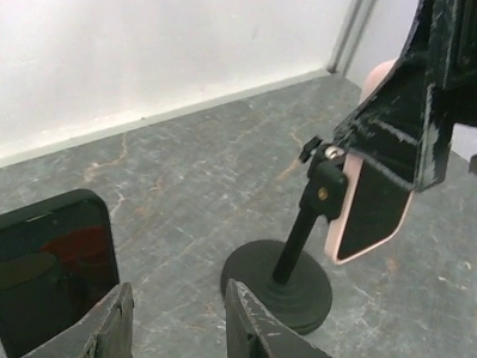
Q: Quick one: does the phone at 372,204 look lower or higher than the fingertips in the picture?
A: Higher.
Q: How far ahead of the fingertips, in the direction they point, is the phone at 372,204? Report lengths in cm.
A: 14.3
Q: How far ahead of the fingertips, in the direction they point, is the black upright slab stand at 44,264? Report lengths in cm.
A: 6.8
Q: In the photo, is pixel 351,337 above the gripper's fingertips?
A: No.
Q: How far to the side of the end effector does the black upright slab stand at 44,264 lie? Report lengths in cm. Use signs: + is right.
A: -7.3
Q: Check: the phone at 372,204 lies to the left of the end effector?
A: No.
